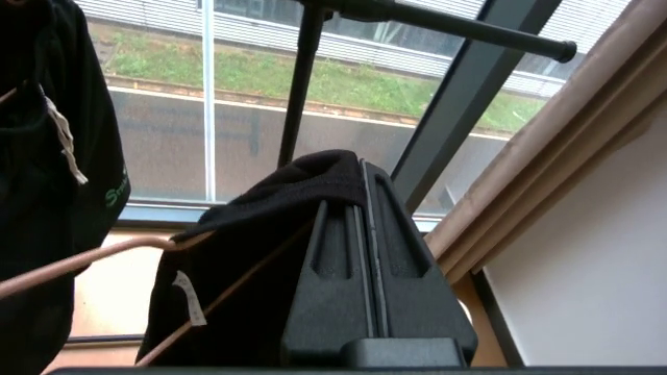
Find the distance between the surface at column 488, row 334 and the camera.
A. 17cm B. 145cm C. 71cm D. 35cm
B

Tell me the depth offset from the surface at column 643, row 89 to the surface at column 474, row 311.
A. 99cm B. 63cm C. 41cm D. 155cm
A

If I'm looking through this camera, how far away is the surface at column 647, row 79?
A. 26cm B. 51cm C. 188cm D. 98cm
B

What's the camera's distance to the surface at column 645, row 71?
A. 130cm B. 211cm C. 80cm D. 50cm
D

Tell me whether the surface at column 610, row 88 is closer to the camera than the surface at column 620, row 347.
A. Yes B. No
A

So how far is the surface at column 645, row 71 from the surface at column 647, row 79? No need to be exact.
2cm

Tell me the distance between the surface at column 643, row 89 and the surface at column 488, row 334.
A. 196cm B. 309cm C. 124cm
C

